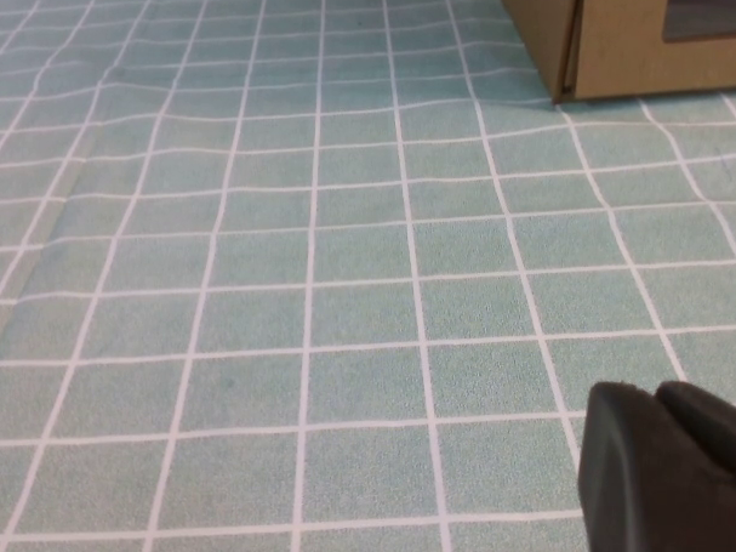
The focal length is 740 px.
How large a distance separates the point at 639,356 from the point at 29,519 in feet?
0.72

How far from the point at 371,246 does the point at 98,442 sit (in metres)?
0.14

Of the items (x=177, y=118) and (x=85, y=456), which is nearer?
(x=85, y=456)

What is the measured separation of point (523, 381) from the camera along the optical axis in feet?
0.89

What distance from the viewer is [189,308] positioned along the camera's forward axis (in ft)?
1.03

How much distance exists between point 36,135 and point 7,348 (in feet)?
0.59

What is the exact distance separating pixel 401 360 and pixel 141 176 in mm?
193

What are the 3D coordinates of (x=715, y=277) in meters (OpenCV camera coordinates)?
(0.144, 0.001, 0.307)

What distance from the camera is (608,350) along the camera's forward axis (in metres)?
0.28

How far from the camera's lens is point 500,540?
22.6 cm

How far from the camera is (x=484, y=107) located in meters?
0.42

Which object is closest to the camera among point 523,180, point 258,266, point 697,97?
point 258,266

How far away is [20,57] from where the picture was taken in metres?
0.52

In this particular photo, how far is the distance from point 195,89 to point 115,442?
0.883 ft

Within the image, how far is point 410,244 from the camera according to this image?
0.34 metres

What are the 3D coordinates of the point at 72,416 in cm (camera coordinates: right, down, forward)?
(-10.9, 5.2, 27.4)

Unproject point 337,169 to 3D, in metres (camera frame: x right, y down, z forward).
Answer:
(-0.016, -0.056, 0.386)

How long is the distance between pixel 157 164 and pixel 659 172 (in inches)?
10.21

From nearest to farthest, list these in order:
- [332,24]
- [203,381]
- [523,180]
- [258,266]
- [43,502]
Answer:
[43,502] < [203,381] < [258,266] < [523,180] < [332,24]

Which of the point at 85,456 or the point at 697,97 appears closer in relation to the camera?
the point at 85,456

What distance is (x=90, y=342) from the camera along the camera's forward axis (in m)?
0.30

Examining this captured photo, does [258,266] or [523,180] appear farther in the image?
[523,180]

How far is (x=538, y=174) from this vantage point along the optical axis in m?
0.37
